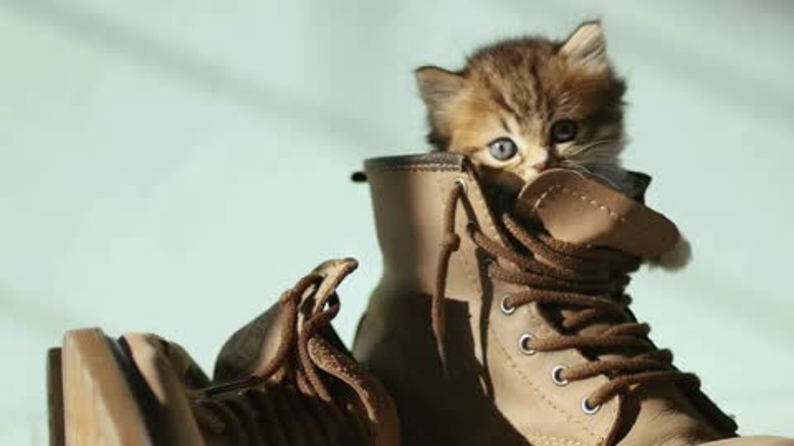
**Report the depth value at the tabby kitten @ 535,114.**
77.8 centimetres.

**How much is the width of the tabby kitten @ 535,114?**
8.8 centimetres.

